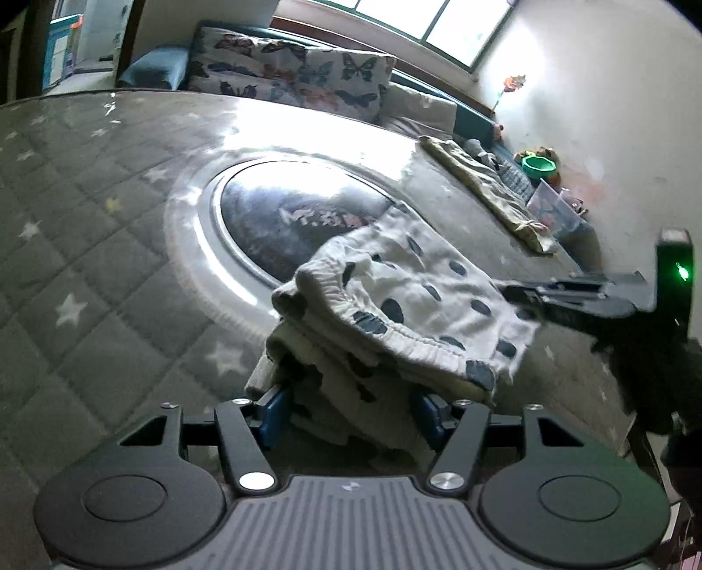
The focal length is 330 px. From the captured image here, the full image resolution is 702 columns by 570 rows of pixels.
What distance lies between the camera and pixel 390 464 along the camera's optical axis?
169 millimetres

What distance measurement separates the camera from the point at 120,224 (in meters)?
0.197

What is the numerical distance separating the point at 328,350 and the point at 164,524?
0.368 ft

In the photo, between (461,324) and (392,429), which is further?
(461,324)

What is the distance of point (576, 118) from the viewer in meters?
1.693

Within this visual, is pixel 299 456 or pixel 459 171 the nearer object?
pixel 299 456

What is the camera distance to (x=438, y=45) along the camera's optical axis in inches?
87.32

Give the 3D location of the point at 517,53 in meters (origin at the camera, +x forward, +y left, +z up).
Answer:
(1.992, -1.497, 2.350)

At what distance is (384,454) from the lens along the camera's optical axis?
17.2 cm

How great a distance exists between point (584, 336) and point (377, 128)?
1.800 ft

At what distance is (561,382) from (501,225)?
1.053 feet

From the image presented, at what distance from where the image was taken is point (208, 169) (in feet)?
0.938

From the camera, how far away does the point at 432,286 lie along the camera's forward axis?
0.806 feet

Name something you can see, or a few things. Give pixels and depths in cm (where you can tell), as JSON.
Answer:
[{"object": "grey star-patterned quilted table cover", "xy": [88, 246], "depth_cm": 17.3}, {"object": "green bowl", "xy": [539, 165], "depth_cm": 198.9}, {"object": "round dark glass inset", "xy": [299, 219]}]

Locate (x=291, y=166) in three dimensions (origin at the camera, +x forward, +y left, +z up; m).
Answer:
(0.351, 0.072, 0.169)

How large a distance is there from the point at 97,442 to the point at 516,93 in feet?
10.494

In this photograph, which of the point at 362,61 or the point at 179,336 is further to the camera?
the point at 362,61

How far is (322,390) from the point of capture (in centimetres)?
14.8
